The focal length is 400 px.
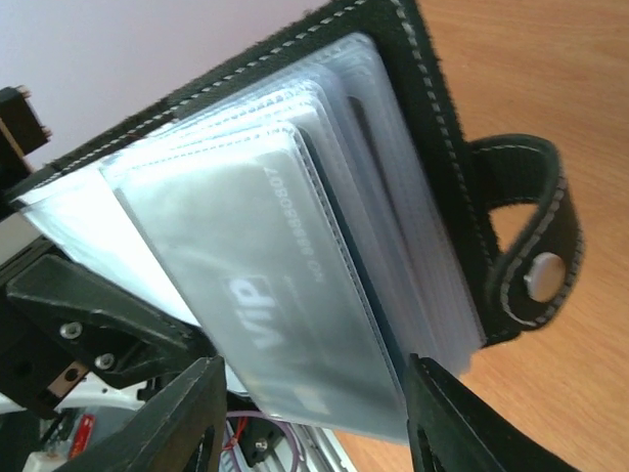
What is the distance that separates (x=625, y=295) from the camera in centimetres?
33.3

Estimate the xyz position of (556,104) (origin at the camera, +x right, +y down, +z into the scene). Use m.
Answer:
(0.262, -0.142, 0.432)

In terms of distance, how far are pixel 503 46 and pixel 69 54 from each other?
22.20 inches

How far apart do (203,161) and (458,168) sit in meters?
0.047

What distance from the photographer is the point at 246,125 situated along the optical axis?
0.070m

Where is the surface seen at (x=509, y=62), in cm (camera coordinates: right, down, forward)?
(24.0, -21.2, 49.0)

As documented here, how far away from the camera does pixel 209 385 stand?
0.083 meters

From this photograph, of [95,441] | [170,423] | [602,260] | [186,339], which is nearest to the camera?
[170,423]

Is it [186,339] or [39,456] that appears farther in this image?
[39,456]

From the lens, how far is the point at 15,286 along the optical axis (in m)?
0.146

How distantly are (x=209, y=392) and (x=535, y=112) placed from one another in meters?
0.480

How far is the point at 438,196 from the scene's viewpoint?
0.259ft

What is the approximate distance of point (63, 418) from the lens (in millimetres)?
865

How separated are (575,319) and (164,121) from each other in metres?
0.381

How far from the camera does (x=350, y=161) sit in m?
0.067

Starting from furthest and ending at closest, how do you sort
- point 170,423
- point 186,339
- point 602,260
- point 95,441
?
point 95,441 → point 602,260 → point 186,339 → point 170,423

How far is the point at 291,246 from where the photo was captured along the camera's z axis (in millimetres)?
76

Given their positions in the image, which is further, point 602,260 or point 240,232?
point 602,260

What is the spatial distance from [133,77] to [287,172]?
611 mm

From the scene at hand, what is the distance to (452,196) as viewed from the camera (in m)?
0.078

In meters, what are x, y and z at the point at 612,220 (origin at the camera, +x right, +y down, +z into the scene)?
(0.268, -0.014, 0.359)

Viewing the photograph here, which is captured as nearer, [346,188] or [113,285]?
[346,188]
